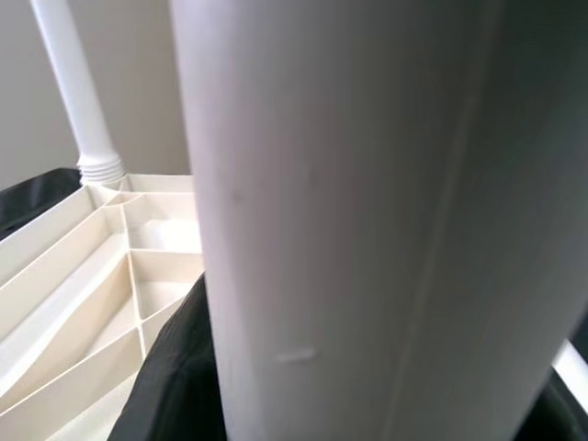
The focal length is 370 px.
camera depth of the point at 358,80 = 4.2 centimetres
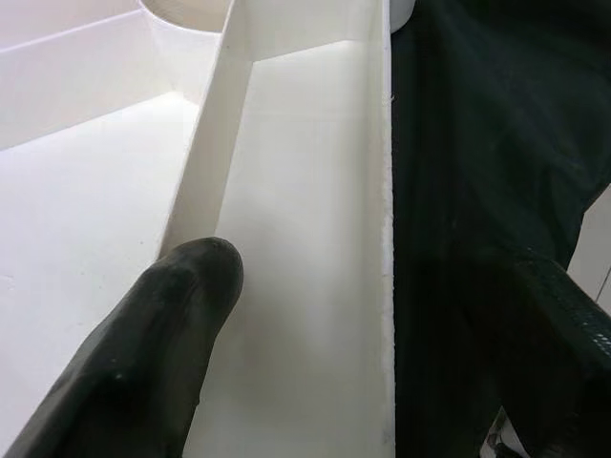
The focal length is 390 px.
camera depth of the point at 266,48 = 17.4 centimetres
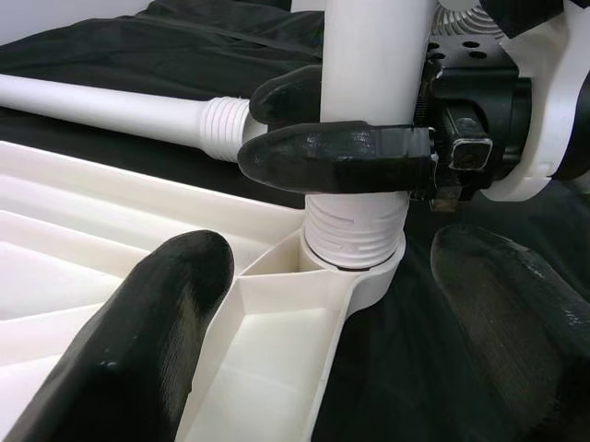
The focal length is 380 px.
camera depth of the point at 298,256 = 20.3 centimetres
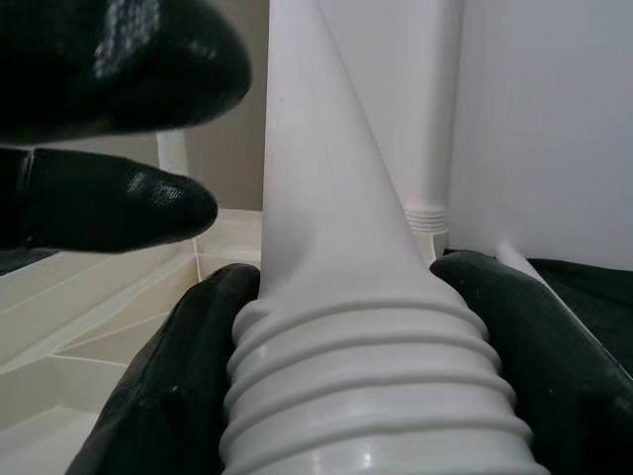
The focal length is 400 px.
camera depth of the point at 394,196 = 8.6 centimetres
